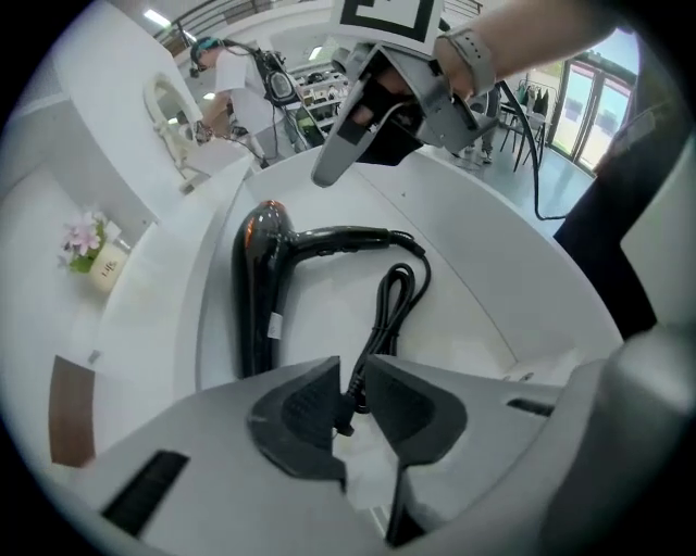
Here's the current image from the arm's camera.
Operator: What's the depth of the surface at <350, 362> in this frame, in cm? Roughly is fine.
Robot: 17 cm or so.
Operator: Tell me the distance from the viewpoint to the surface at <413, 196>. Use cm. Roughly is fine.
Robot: The camera is 21 cm from the surface at <413, 196>.
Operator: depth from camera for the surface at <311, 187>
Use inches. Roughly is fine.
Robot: 15 in from the camera.
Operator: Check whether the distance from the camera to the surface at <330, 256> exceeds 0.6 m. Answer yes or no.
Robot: no
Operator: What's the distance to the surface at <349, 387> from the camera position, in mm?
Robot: The surface at <349, 387> sits about 144 mm away.
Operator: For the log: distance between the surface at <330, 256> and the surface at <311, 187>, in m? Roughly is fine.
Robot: Around 0.25 m, point to point.
